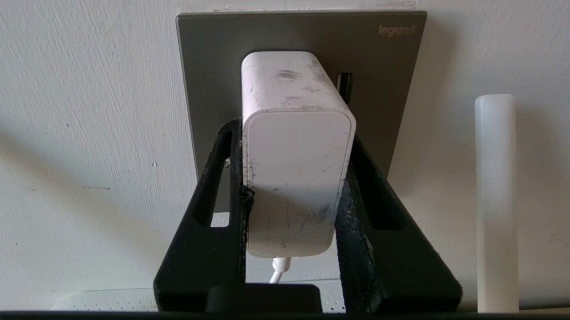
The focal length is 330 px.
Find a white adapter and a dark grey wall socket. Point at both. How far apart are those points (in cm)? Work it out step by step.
White adapter: at (299, 121), depth ≈ 8.8 cm
Dark grey wall socket: at (363, 42), depth ≈ 11.8 cm
Difference across the image ≈ 4.1 cm
Depth difference = 11.8 − 8.8 = 3.0 cm
Straight-line distance = √(difference across the image² + depth difference²) = √(4.1² + 3.0²) = 5.1 cm
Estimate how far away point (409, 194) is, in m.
0.164
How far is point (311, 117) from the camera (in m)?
0.087
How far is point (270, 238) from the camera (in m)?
0.113
